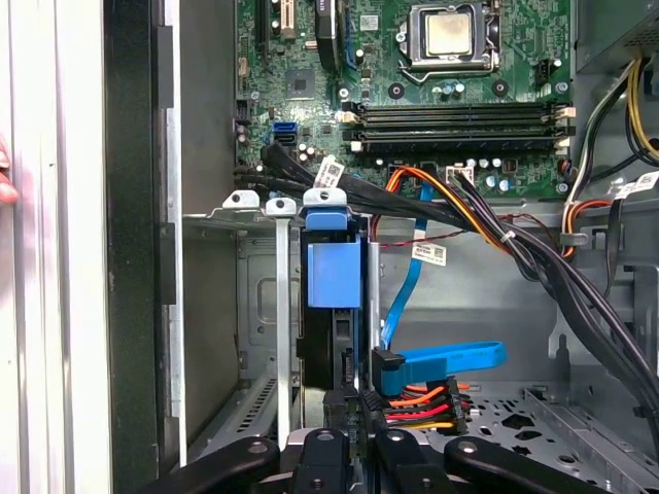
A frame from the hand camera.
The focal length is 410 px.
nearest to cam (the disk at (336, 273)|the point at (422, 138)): the disk at (336, 273)
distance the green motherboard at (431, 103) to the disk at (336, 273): 193 mm
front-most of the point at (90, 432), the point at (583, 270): the point at (583, 270)
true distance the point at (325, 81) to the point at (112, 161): 195 mm
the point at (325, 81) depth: 305 mm
